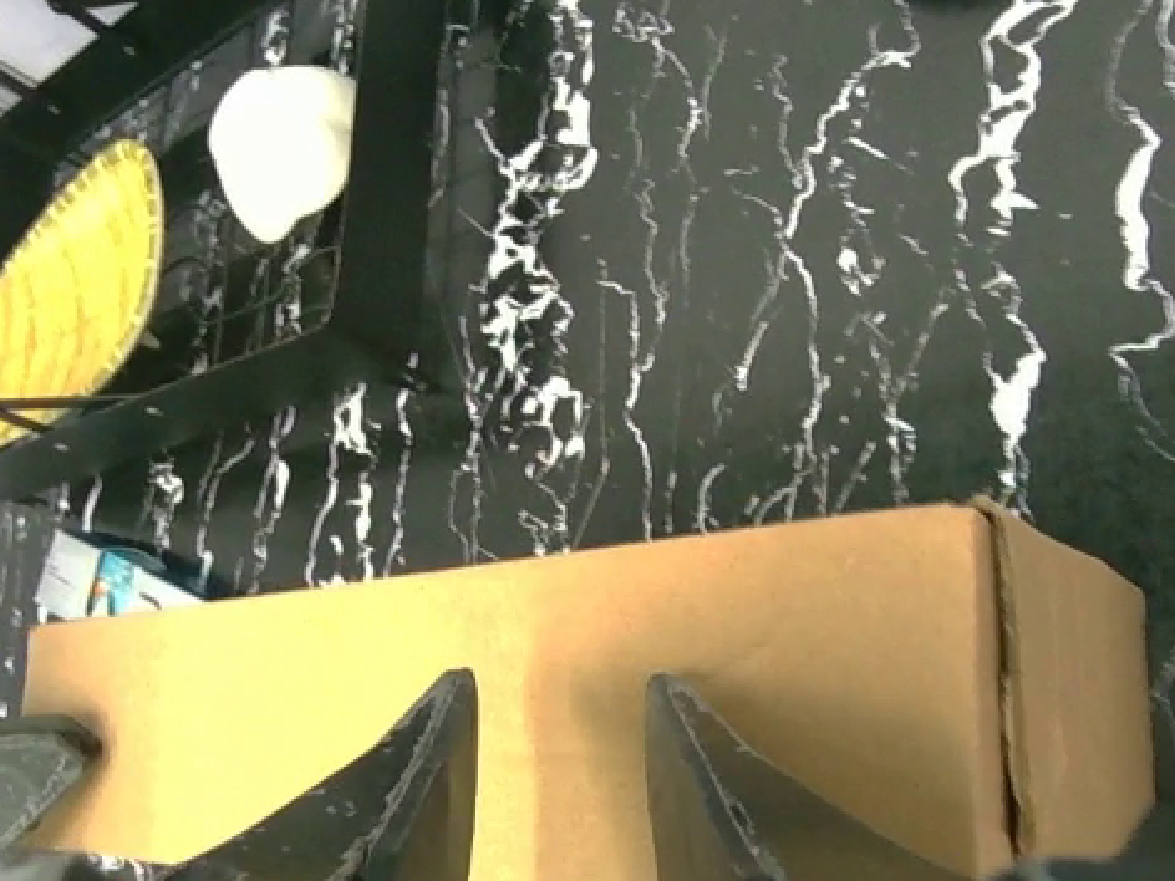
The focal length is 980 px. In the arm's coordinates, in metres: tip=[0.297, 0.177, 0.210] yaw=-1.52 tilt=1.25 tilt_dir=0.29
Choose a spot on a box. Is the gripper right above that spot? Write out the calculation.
Box: pixel (929, 663)
Where the gripper would land: (614, 707)
Error right in the picture ≈ 0.051 m
Error up in the picture ≈ 0.001 m
Picture right, in the arm's axes = (cos(yaw), sin(yaw)) = (cos(-1.52), sin(-1.52)) = (0.051, -0.999)
Picture up, in the arm's axes = (-sin(yaw), cos(yaw)) = (0.999, 0.051)
Move = error right × picture right + error up × picture up = 0.051 × (0.051, -0.999) + 0.001 × (0.999, 0.051) = (0.004, -0.051) m
New position = tip + move = (0.297, 0.177) + (0.004, -0.051) = (0.301, 0.126) m
Distance to move = √(0.004² + (-0.051)²) = 0.051 m
Lined up (within 0.02 m)? 0.051 ≥ 0.02, so no
